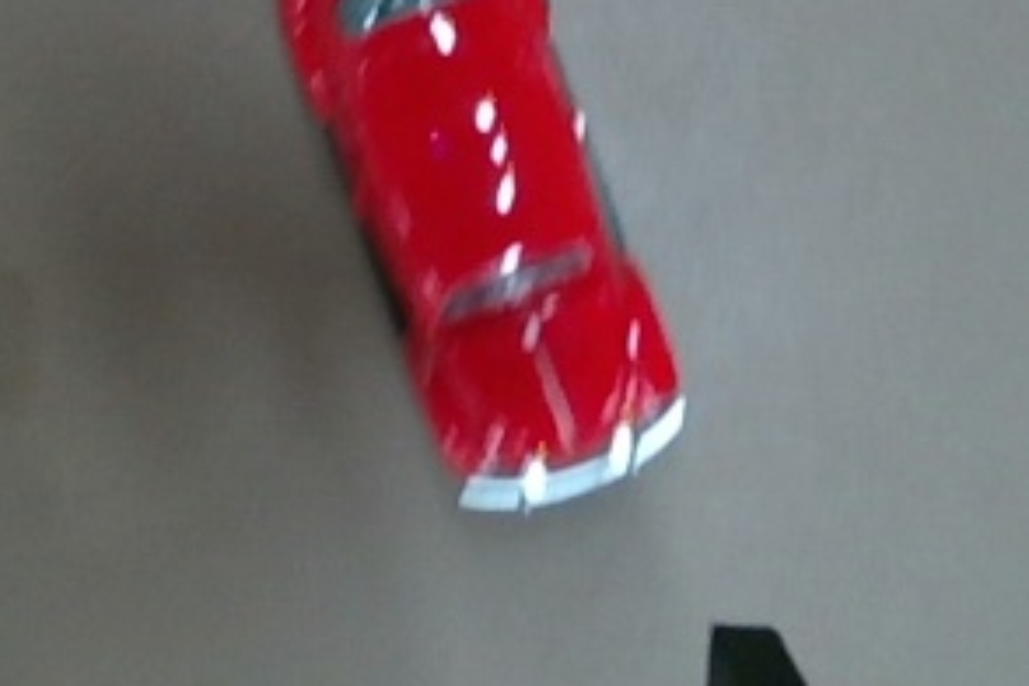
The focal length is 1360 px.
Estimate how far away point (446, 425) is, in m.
0.238
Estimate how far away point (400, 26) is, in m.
0.224
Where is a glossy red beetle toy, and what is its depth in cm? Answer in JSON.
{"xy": [414, 5], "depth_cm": 22.4}
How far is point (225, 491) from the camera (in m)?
0.257
